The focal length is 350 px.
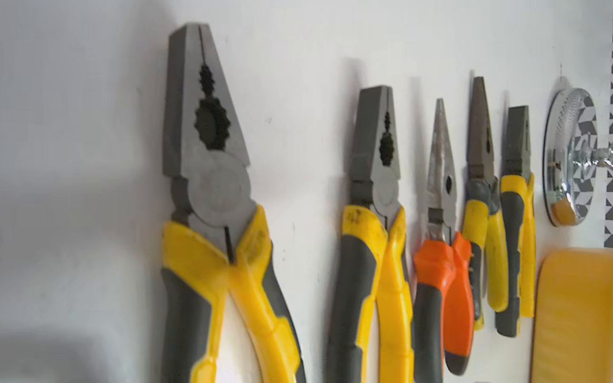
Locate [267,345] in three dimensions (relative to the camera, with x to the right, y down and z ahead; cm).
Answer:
(-1.4, 5.2, 12.5)

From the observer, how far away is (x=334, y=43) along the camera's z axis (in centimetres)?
16.9

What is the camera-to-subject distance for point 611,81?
67.9 cm

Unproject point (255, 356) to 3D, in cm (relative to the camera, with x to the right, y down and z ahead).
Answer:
(-2.1, 6.1, 13.8)

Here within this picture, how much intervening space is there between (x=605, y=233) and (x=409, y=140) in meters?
0.718

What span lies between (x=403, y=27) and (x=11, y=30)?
0.187 m

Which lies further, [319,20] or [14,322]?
[319,20]

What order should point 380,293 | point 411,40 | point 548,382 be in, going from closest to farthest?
point 380,293, point 411,40, point 548,382

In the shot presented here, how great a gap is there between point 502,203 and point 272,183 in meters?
0.240

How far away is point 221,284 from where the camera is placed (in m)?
0.107

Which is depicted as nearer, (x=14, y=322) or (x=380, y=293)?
(x=14, y=322)

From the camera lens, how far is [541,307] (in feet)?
1.274

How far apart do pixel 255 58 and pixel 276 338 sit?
9.8 centimetres

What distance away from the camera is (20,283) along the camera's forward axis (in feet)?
0.283

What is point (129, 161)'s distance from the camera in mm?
104

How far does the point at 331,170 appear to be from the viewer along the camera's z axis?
168 mm

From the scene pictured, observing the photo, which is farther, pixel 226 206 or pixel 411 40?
pixel 411 40

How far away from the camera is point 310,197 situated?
0.521ft

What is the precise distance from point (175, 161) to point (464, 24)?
245 millimetres

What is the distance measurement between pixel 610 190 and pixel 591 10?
13.34 inches

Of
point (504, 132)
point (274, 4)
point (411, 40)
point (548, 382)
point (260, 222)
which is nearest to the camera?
point (260, 222)

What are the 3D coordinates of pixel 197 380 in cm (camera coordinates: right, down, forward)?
(-3.3, 5.3, 10.3)

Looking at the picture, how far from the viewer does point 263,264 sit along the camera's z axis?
0.391 feet
